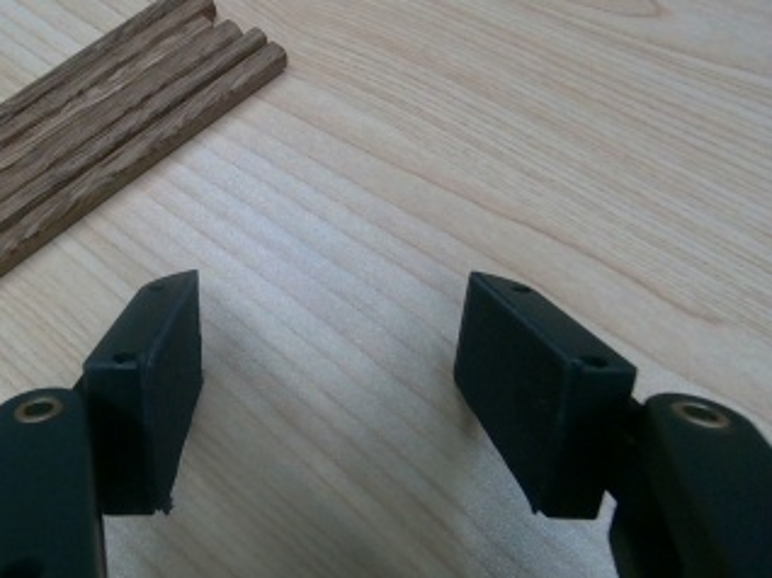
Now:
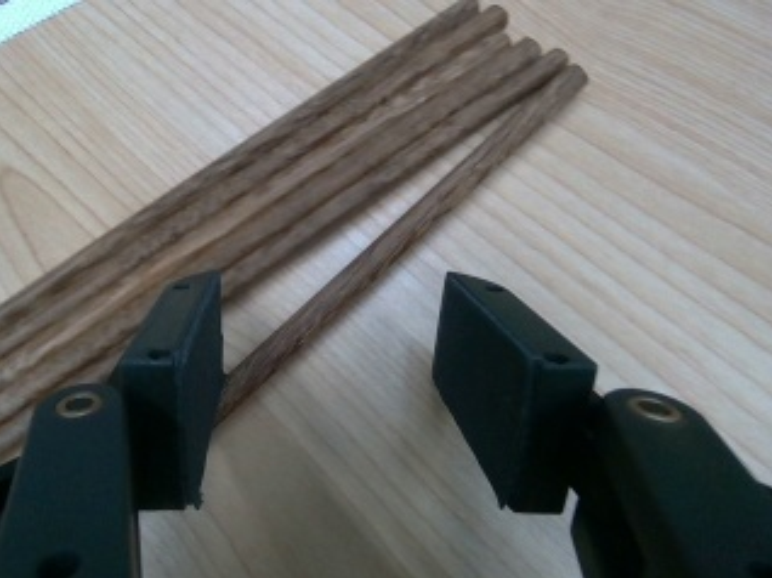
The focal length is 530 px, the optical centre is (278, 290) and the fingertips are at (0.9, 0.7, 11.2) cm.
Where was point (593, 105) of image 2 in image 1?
[297, 77]
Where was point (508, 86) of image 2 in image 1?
[203, 67]
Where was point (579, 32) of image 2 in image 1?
[290, 12]
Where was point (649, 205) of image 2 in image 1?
[339, 164]
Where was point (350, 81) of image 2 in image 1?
[49, 78]
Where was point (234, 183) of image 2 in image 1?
out of view
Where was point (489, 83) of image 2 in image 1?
[185, 66]
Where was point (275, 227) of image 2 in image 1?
out of view
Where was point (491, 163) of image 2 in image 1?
[187, 141]
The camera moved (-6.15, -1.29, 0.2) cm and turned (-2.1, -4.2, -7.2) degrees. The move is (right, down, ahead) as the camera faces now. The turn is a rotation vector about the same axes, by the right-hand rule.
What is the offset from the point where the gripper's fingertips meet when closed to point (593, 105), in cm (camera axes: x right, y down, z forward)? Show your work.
In image 1: (297, 77)
Lens distortion: small
Without the rotation = (297, 77) rotated by (2.1, 4.2, 7.2) degrees = (365, 59)
Shift in x = 365 - 593 = -228 px
Pixels from centre = 365 - 278 = 87 px
Depth = (focal length · move right - pixels from centre · move ahead) / shift = (530 · (-6.15) - 87 · 0.2) / (-228) = (-3259.5 - 17.4) / (-228) = -3276.9 / (-228) = 14.4 cm
Right of the camera ≈ 8.7 cm
Down from the camera ≈ -5.1 cm
From the fingertips = (right, down, depth) - fingertips = (8.7, -5.1, 14.4) - (0.9, 0.7, 11.2) = (7.8, -5.8, 3.2) cm
Is that point where the fingertips would close? no
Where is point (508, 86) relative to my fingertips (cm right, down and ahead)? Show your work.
In image 1: (203, 67)
Lens distortion: small
Without the rotation = (203, 67) rotated by (2.1, 4.2, 7.2) degrees = (271, 40)
Shift in x = 271 - 508 = -237 px
Pixels from centre = 271 - 278 = -7 px
Depth = (focal length · move right - pixels from centre · move ahead) / shift = (530 · (-6.15) - (-7) · 0.2) / (-237) = (-3259.5 - (-1.4)) / (-237) = -3258.1 / (-237) = 13.7 cm
Right of the camera = (x - centre x) · depth / focal length = (508 - 278) · 13.7 / 530 = 5.9 cm
Down from the camera = (y - centre y) · depth / focal length = (86 - 290) · 13.7 / 530 = -5.3 cm
From the fingertips = (right, down, depth) - fingertips = (5.9, -5.3, 13.7) - (0.9, 0.7, 11.2) = (5.0, -6.0, 2.5) cm
Is that point where the fingertips would close? no
